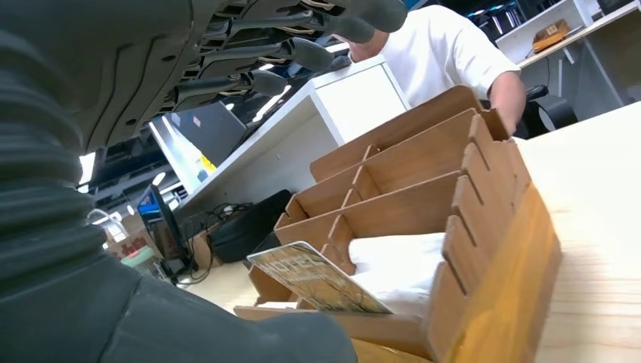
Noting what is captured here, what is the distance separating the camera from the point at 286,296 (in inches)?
11.96
